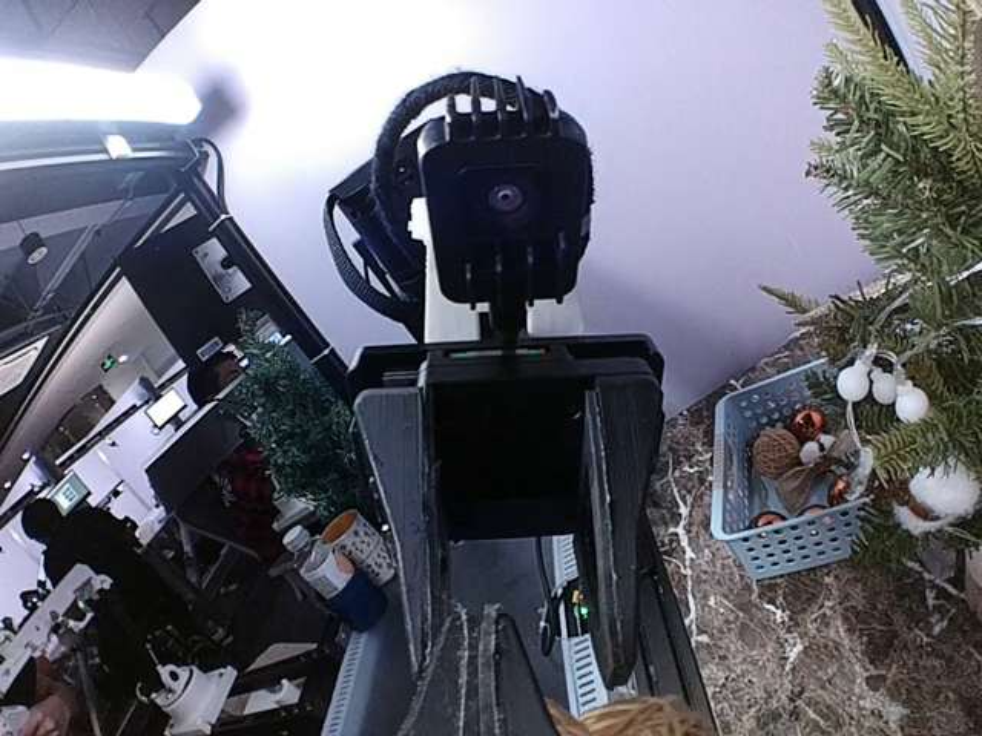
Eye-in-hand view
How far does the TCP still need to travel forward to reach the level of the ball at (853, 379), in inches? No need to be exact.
The ball at (853, 379): 4 inches.
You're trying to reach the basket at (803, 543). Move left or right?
right
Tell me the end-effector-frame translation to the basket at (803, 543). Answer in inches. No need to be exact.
It's 11 inches right, 8 inches down and 8 inches forward in the gripper's frame.
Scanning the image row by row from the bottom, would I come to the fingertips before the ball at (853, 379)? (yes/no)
Yes.
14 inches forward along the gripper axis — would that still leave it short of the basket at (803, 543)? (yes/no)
No.
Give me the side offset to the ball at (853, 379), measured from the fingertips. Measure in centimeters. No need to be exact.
Probably 16 centimeters right.
